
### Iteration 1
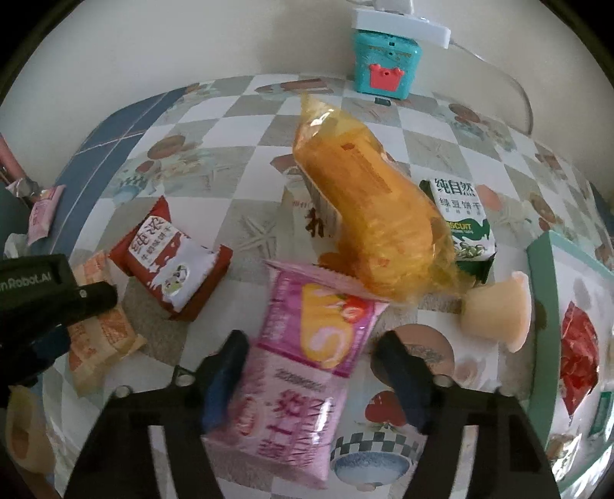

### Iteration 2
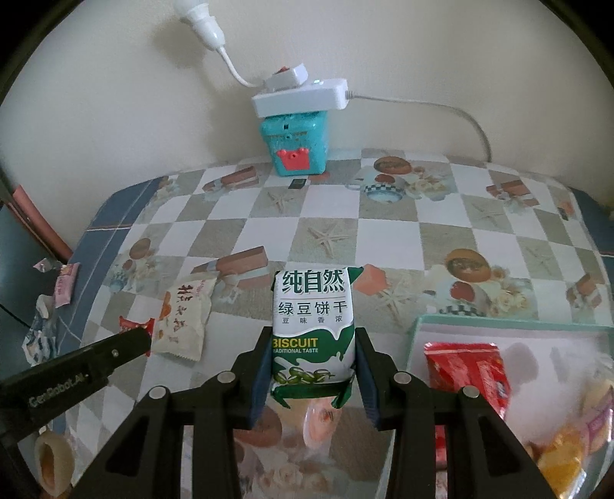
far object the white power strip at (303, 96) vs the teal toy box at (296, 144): teal toy box
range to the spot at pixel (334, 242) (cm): 23.7
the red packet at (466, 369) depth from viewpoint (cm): 11.9
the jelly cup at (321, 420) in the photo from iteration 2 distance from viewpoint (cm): 12.9
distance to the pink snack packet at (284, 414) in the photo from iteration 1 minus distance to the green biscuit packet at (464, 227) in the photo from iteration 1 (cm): -3.8
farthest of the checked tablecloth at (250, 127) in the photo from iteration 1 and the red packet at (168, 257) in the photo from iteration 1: checked tablecloth
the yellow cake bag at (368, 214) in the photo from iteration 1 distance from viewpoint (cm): 8.3
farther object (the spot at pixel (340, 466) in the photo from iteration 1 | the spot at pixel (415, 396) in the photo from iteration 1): spot at pixel (340, 466) in the photo from iteration 1
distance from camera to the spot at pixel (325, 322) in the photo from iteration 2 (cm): 11.1
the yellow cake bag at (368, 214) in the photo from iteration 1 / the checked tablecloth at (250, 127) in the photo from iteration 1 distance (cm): 19.0
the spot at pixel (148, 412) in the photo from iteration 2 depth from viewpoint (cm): 5.3
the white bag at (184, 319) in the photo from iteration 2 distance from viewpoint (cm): 19.6
